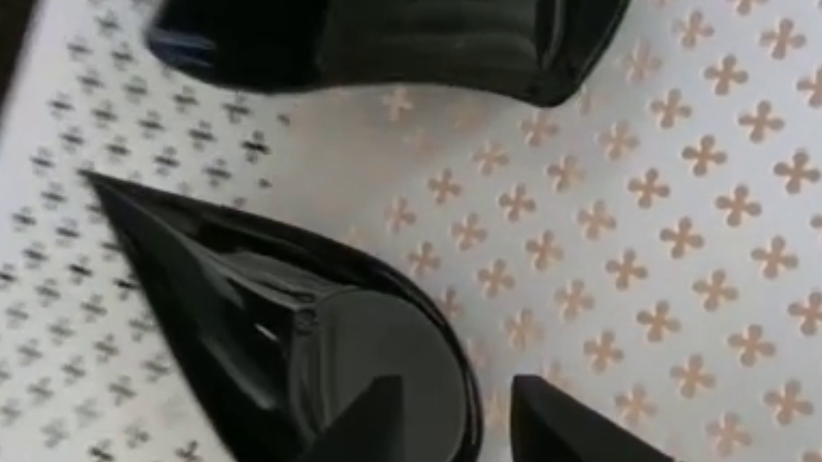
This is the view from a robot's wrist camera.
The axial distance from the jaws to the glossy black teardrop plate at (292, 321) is 3 cm.
